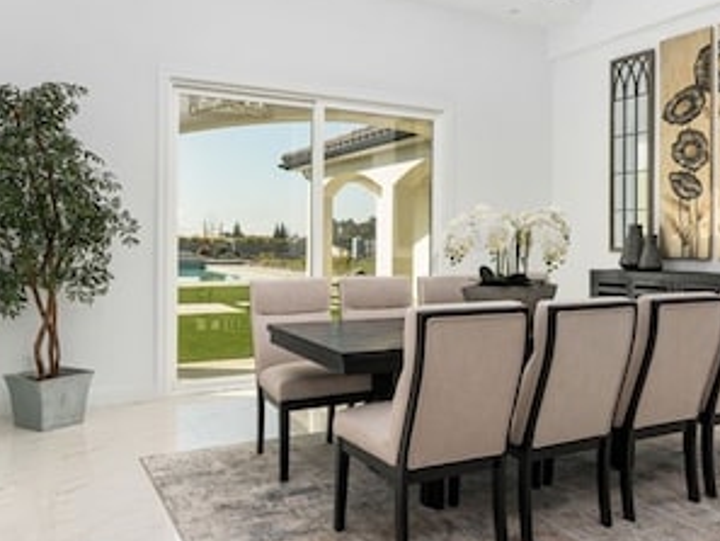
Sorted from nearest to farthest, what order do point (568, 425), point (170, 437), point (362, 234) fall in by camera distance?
point (568, 425)
point (170, 437)
point (362, 234)

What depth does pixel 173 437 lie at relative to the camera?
4373 millimetres

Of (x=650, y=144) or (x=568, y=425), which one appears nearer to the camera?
(x=568, y=425)

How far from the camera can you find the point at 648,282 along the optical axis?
200 inches

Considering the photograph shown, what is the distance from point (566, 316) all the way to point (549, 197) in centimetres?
434

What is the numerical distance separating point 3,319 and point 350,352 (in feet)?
9.93

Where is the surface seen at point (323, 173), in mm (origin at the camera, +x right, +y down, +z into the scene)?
(-259, -759, 5931)

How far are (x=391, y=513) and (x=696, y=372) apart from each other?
1.35 metres

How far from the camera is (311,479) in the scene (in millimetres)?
3540

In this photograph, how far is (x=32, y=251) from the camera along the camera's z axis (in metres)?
4.37

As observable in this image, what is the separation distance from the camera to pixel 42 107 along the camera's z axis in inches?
175

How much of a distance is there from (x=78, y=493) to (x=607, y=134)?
4.60m

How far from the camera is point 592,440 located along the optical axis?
9.19ft

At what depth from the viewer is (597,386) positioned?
2708mm

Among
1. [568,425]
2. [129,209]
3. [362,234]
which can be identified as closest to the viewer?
[568,425]

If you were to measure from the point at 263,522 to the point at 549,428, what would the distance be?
116cm

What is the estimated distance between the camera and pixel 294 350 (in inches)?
128

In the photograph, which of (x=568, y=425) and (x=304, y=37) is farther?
(x=304, y=37)

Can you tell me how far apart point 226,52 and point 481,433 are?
3809mm

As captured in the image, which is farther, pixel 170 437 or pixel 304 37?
pixel 304 37

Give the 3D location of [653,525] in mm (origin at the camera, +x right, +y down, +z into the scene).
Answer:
(1121, 968, 2823)

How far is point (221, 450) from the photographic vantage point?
406cm

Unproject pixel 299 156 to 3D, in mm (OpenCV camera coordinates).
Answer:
(-440, -880, 5875)
